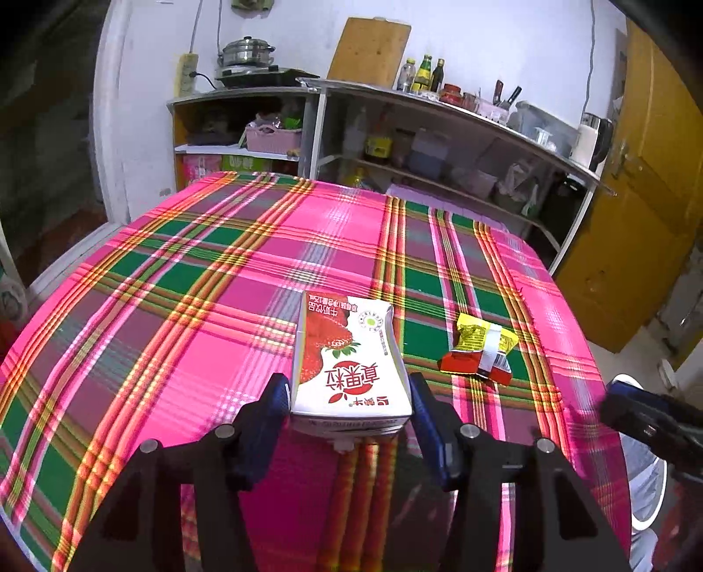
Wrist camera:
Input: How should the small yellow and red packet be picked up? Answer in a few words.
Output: Pinch it gently, without crushing it
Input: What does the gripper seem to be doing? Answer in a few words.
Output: Grasping a drink carton
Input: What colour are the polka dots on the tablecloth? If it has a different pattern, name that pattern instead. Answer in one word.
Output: Plaid
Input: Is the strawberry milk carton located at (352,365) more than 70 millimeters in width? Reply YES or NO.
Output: NO
